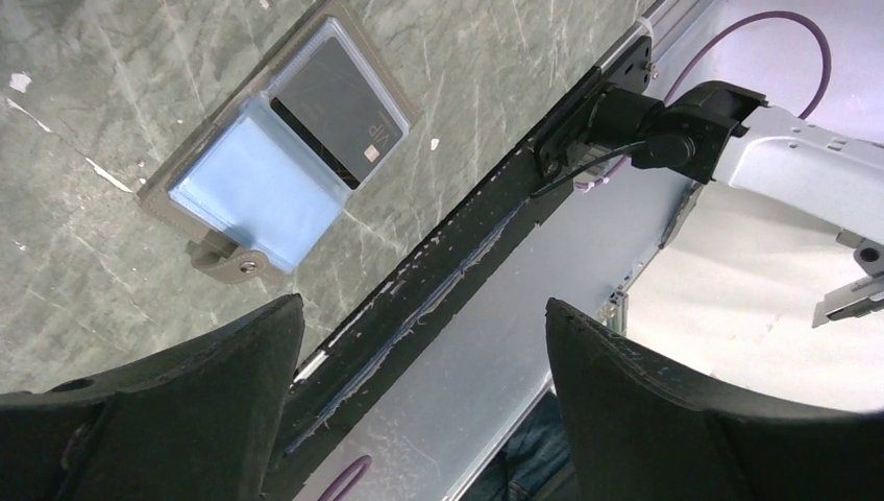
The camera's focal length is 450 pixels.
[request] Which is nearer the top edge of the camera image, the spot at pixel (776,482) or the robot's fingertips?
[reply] the robot's fingertips
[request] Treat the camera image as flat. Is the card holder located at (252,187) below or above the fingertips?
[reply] above
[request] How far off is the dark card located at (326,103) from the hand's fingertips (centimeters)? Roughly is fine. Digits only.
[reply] 17
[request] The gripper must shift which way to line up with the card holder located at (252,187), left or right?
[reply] left
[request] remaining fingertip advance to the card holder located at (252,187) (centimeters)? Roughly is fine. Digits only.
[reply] 11
